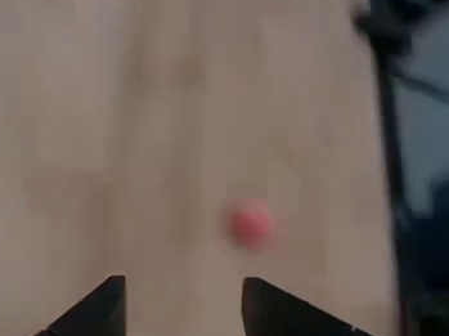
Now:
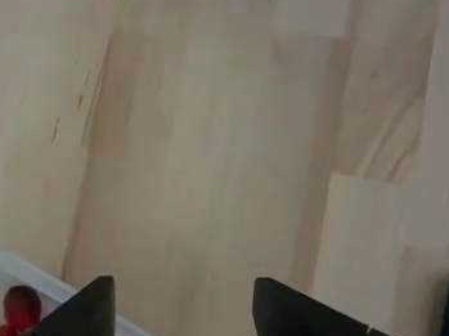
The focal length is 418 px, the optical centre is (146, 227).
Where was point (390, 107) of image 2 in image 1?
[153, 249]
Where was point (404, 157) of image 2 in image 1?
[171, 303]
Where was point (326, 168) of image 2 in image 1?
hidden
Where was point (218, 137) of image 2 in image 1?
out of view
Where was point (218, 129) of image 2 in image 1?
out of view
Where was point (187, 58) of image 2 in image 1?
out of view
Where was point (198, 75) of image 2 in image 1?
out of view
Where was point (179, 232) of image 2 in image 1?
out of view
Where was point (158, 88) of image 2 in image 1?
out of view
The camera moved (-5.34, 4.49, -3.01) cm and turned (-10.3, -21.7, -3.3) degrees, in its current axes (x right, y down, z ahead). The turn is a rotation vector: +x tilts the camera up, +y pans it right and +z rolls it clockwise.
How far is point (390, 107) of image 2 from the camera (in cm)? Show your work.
Match in image 1: (153, 249)
Lens distortion: small
Corrected for the turn = (153, 249) rotated by (10.3, 21.7, 3.3) degrees = (322, 177)
Shift in y = 177 − 107 = 70 px
Pixels from centre = 177 − 227 = -50 px
Depth = (focal length × move down − pixels from centre × move ahead) ÷ shift = (418 × 4.49 − (-50) × (-3.01)) ÷ 70 = (1876.82 − 150.5) ÷ 70 = 1726.32 ÷ 70 = 24.7 cm
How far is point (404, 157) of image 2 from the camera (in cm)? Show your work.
Match in image 1: (171, 303)
Lens distortion: small
Corrected for the turn = (171, 303) rotated by (10.3, 21.7, 3.3) degrees = (338, 236)
Shift in y = 236 − 157 = 79 px
Pixels from centre = 236 − 227 = 9 px
Depth = (focal length × move down − pixels from centre × move ahead) ÷ shift = (418 × 4.49 − 9 × (-3.01)) ÷ 79 = (1876.82 − (-27.09)) ÷ 79 = 1903.91 ÷ 79 = 24.1 cm
